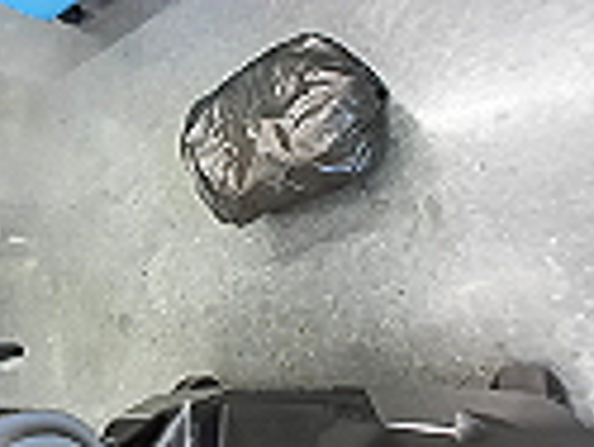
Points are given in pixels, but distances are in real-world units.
distance from pixel 21,106 to pixel 406,301 is roughly 1.571 meters
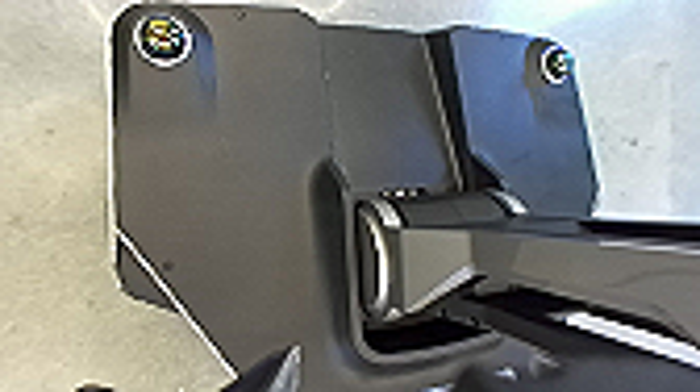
distance from pixel 635,306 to pixel 618,85 is roughly 1.102 meters
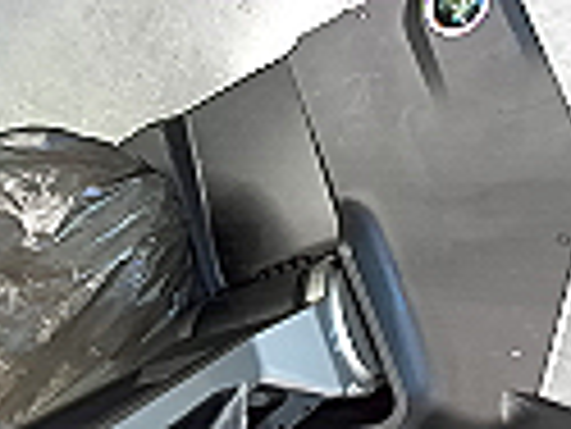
distance from pixel 185,340 to pixel 509,303 is roughly 0.284 meters
